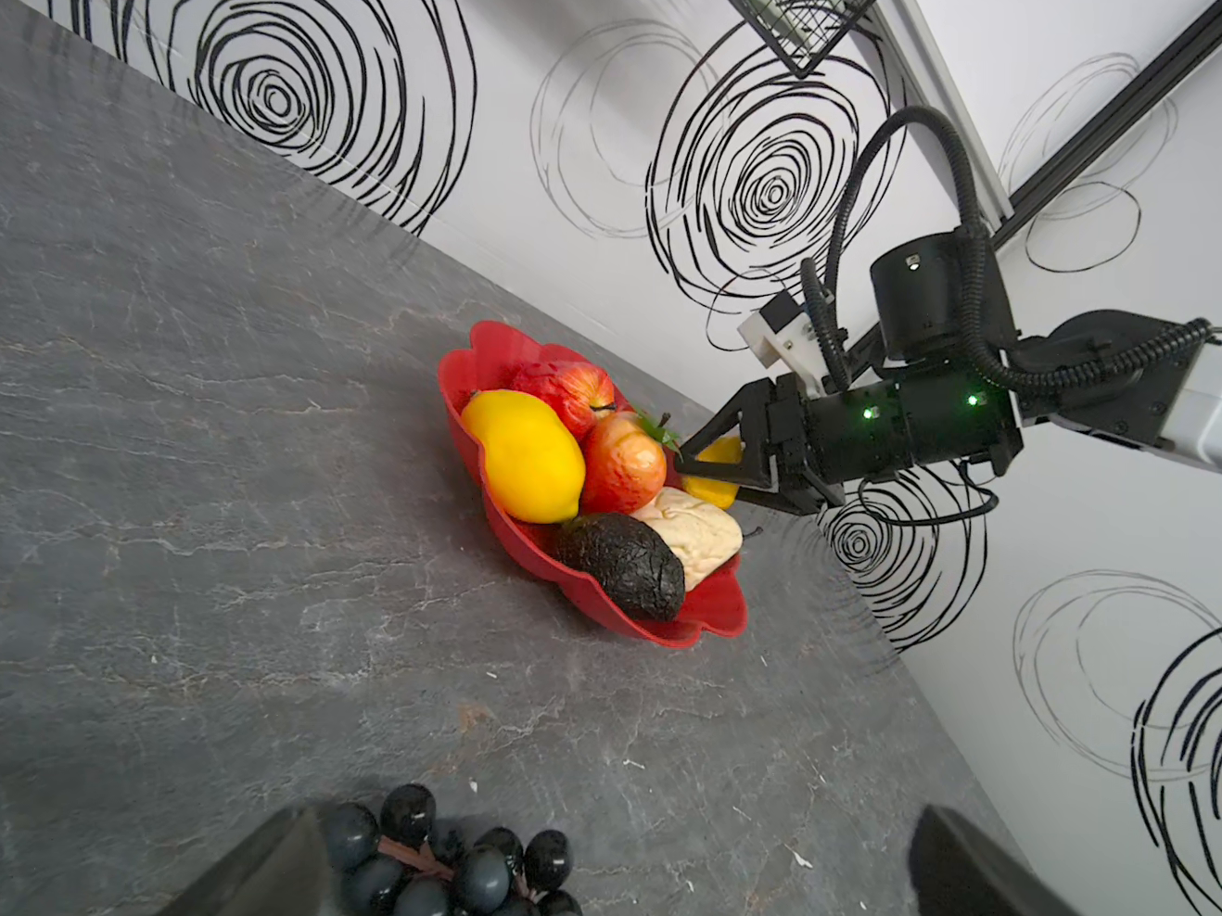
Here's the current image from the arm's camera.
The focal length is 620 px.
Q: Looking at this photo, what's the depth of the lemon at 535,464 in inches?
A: 14.0 inches
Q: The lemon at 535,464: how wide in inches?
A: 2.1 inches
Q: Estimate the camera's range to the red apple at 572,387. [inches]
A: 15.9 inches
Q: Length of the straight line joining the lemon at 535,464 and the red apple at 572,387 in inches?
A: 2.8 inches
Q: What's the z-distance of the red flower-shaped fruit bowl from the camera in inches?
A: 15.6 inches
